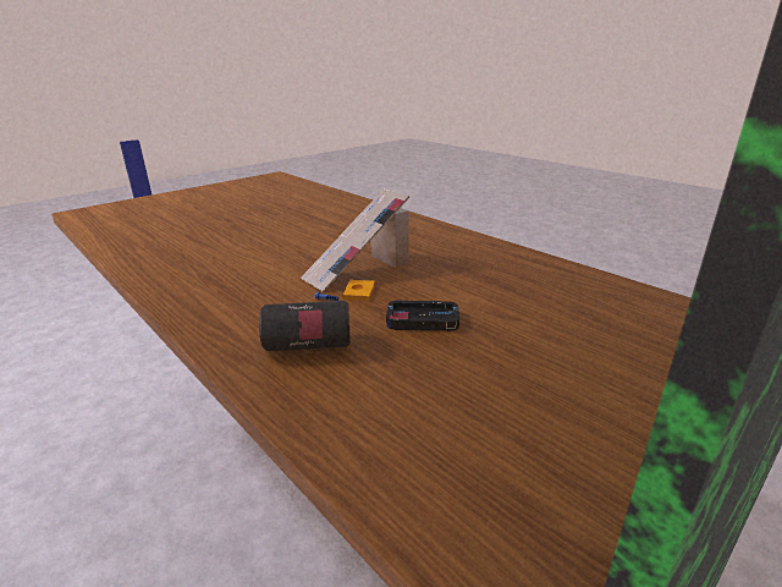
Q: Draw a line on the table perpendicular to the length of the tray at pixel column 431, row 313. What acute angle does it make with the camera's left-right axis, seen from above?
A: 86 deg
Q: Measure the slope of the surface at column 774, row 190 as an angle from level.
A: 90 deg
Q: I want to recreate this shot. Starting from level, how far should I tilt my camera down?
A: 27 deg
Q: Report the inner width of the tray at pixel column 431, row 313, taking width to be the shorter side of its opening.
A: 48 mm
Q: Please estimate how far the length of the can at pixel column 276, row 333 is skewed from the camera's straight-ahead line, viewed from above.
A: 85 deg
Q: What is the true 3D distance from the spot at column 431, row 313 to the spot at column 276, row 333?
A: 248 mm
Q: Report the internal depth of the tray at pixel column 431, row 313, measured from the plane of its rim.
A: 8 mm
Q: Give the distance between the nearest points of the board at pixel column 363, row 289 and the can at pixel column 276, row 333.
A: 105 mm
